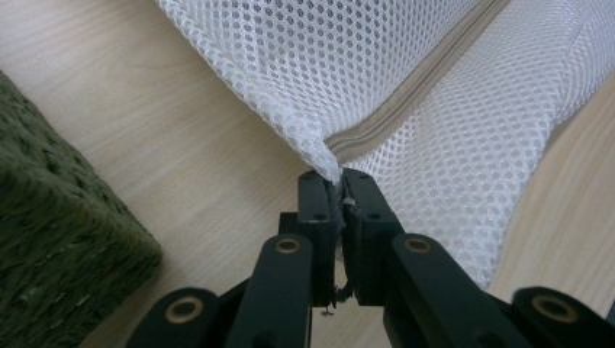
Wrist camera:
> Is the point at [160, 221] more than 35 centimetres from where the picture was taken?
nope
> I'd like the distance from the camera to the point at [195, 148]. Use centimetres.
roughly 15.9 centimetres
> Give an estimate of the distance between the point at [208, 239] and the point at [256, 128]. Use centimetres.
roughly 6.3 centimetres
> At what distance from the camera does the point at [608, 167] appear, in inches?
roughly 7.2 inches
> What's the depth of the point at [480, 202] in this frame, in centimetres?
roughly 11.6 centimetres
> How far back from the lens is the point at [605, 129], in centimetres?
roughly 19.5 centimetres
